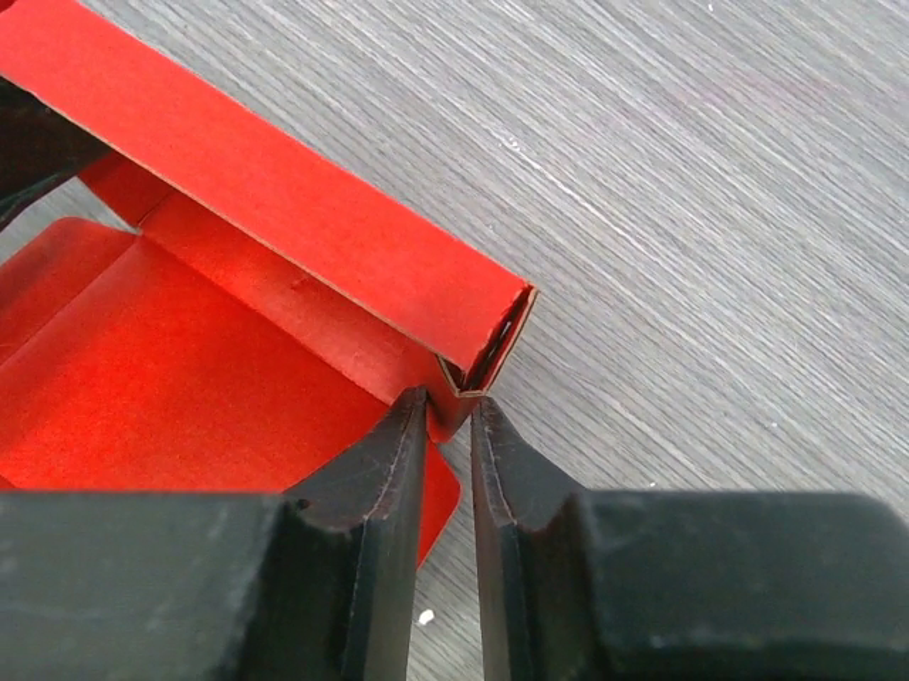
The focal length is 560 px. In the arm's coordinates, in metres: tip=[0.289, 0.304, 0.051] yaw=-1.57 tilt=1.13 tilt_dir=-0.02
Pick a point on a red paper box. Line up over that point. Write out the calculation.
Red paper box: at (216, 348)
Where the gripper would land: (446, 407)
Offset right in the image ≈ -0.068 m
Offset up in the image ≈ 0.018 m
Image right, in the arm's axes = (cos(yaw), sin(yaw)) = (cos(-1.57), sin(-1.57)) = (0.001, -1.000)
Image up, in the arm's axes = (-sin(yaw), cos(yaw)) = (1.000, 0.001)
Move = offset right · image right + offset up · image up = -0.068 · (0.001, -1.000) + 0.018 · (1.000, 0.001) = (0.018, 0.068) m
New position = tip + move = (0.289, 0.304) + (0.018, 0.068) = (0.307, 0.372) m
Length of the move = √(0.018² + 0.068²) = 0.070 m
Lined up to begin with (within 0.02 m)? 0.070 ≥ 0.02, so no
